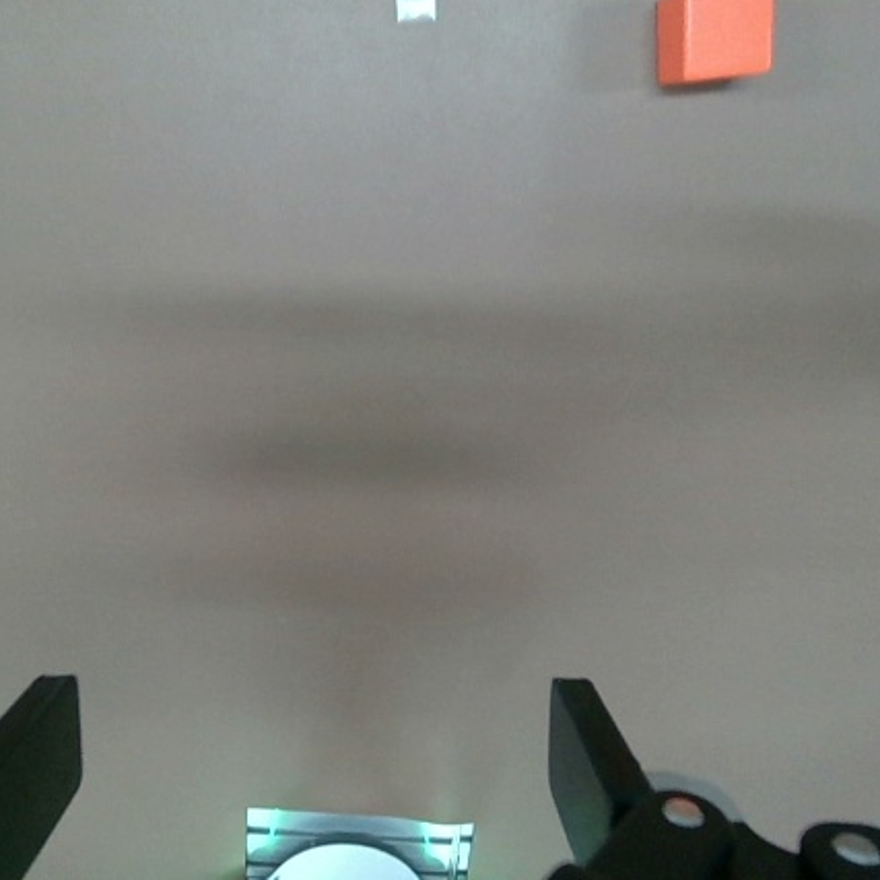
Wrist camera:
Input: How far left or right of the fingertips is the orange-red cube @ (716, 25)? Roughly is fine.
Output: 0.21 metres to the right
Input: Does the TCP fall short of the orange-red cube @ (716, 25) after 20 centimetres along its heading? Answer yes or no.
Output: Yes
